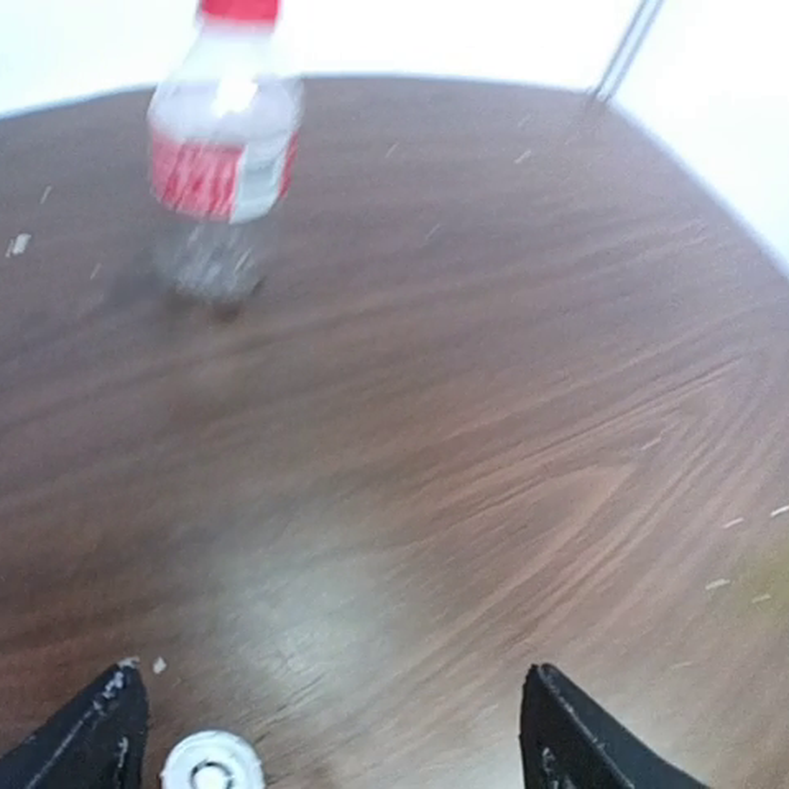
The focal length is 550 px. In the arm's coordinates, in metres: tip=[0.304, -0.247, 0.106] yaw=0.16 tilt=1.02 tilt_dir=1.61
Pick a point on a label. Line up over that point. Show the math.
Label: pixel (203, 179)
Going straight down, the gripper lands at: (278, 715)
Gap right in the image ≈ -0.047 m
Gap up in the image ≈ 0.178 m
Image right, in the arm's axes = (cos(yaw), sin(yaw)) = (cos(0.16), sin(0.16)) = (0.987, 0.159)
Image up, in the arm's axes = (-sin(yaw), cos(yaw)) = (-0.159, 0.987)
Move = gap right × image right + gap up × image up = -0.047 × (0.987, 0.159) + 0.178 × (-0.159, 0.987) = (-0.075, 0.168) m
New position = tip + move = (0.304, -0.247) + (-0.075, 0.168) = (0.229, -0.079) m
Distance to move = √((-0.075)² + 0.168²) = 0.184 m
Lined up before moving (within 0.02 m)? 0.184 ≥ 0.02, so no
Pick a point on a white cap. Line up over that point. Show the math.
White cap: pixel (209, 760)
Going straight down, the gripper lands at: (278, 715)
Gap right in the image ≈ -0.023 m
Gap up in the image ≈ -0.017 m
Image right, in the arm's axes = (cos(yaw), sin(yaw)) = (cos(0.16), sin(0.16)) = (0.987, 0.159)
Image up, in the arm's axes = (-sin(yaw), cos(yaw)) = (-0.159, 0.987)
Move = gap right × image right + gap up × image up = -0.023 × (0.987, 0.159) + (-0.017) × (-0.159, 0.987) = (-0.020, -0.020) m
New position = tip + move = (0.304, -0.247) + (-0.020, -0.020) = (0.284, -0.267) m
Distance to move = √((-0.020)² + (-0.020)²) = 0.028 m
Lined up before moving (within 0.02 m)? 0.028 ≥ 0.02, so no
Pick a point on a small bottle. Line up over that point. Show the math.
Small bottle: pixel (224, 115)
Going straight down, the gripper lands at: (278, 715)
Gap right in the image ≈ -0.041 m
Gap up in the image ≈ 0.183 m
Image right, in the arm's axes = (cos(yaw), sin(yaw)) = (cos(0.16), sin(0.16)) = (0.987, 0.159)
Image up, in the arm's axes = (-sin(yaw), cos(yaw)) = (-0.159, 0.987)
Move = gap right × image right + gap up × image up = -0.041 × (0.987, 0.159) + 0.183 × (-0.159, 0.987) = (-0.070, 0.174) m
New position = tip + move = (0.304, -0.247) + (-0.070, 0.174) = (0.234, -0.073) m
Distance to move = √((-0.070)² + 0.174²) = 0.188 m
Lined up before moving (within 0.02 m)? 0.188 ≥ 0.02, so no
